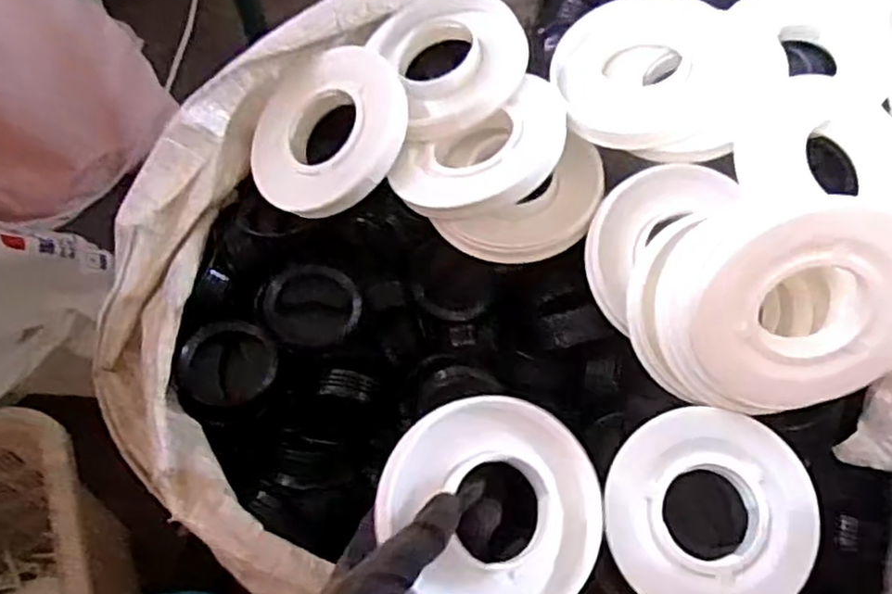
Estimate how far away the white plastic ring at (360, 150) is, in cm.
49.9
